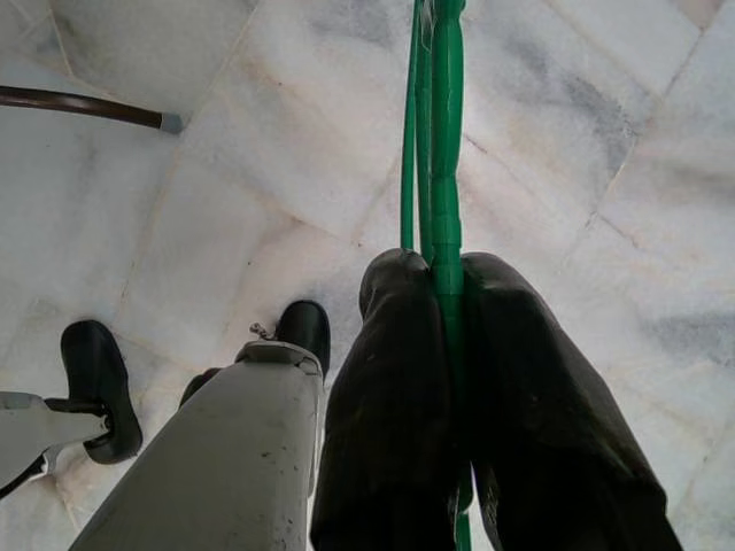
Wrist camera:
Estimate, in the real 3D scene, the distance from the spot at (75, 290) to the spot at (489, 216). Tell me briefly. About 582 mm apart.
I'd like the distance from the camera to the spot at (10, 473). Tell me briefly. It's about 413 mm away.
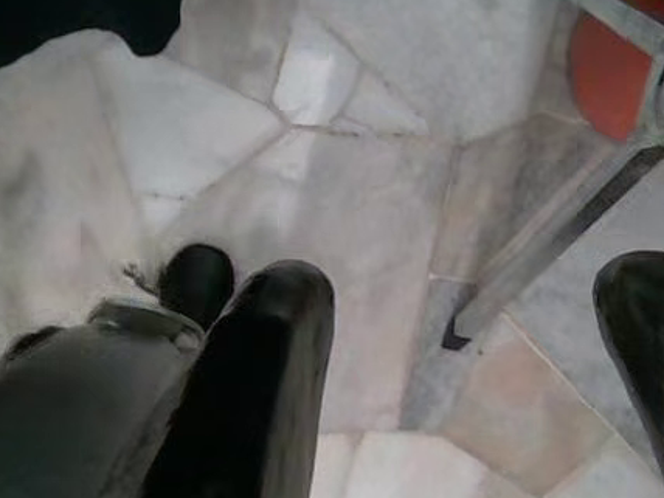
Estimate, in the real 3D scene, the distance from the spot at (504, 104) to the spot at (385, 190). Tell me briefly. About 161 mm apart.
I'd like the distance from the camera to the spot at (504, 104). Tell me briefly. It's about 670 mm away.
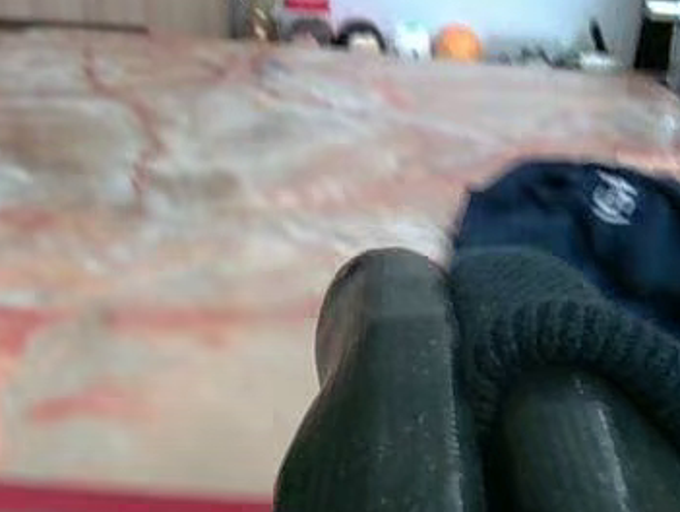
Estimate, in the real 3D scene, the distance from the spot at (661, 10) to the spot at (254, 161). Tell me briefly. About 621 mm apart.
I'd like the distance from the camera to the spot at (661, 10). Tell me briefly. It's about 958 mm away.
